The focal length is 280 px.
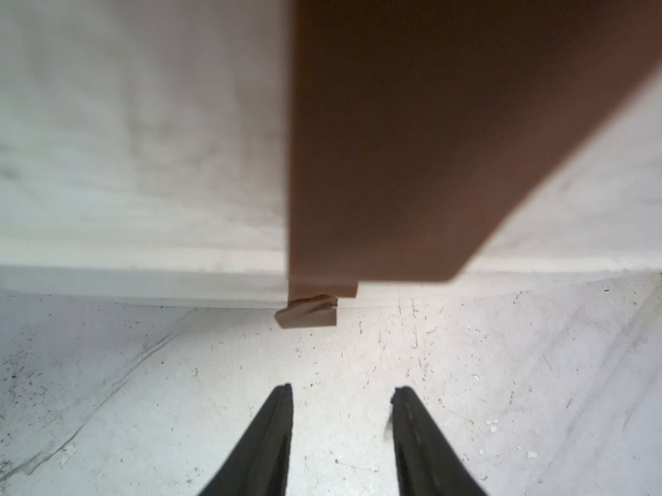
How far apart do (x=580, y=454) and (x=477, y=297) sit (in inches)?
5.54

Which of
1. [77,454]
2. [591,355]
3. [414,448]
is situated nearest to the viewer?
[414,448]

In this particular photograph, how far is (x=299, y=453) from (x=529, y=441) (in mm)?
180

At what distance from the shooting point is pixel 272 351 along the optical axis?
204 millimetres

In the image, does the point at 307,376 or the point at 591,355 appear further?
the point at 591,355

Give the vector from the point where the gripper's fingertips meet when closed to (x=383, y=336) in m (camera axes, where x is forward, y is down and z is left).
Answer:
(0.121, 0.016, -0.036)

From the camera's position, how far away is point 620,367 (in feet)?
0.786

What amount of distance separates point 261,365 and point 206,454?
2.28 inches

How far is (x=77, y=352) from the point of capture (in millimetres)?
190

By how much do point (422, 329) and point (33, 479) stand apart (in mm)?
258

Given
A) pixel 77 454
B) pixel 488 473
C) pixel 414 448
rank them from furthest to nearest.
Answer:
pixel 488 473
pixel 77 454
pixel 414 448

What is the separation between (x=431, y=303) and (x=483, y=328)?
50mm

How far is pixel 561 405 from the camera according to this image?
22.4 cm

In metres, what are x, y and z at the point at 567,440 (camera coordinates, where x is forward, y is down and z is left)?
(0.217, 0.147, -0.193)

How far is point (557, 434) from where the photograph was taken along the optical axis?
218 mm

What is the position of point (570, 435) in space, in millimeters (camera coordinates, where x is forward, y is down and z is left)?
(219, 145, -197)

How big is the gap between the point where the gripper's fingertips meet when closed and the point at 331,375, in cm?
11.6

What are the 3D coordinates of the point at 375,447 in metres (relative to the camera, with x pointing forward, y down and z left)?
(0.198, 0.132, -0.032)

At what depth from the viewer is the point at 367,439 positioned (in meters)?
0.199

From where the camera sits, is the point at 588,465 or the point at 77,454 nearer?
the point at 77,454

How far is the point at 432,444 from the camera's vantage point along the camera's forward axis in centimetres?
6.7

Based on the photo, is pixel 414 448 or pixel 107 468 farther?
pixel 107 468

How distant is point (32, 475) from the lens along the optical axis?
0.173m

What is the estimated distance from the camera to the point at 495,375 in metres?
0.222

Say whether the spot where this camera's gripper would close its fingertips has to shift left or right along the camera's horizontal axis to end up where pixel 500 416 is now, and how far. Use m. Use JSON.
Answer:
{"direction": "right", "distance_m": 0.129}

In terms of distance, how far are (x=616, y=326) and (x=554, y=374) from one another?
87 millimetres

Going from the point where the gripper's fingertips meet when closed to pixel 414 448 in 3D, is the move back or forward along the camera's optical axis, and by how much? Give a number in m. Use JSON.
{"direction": "back", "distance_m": 0.027}
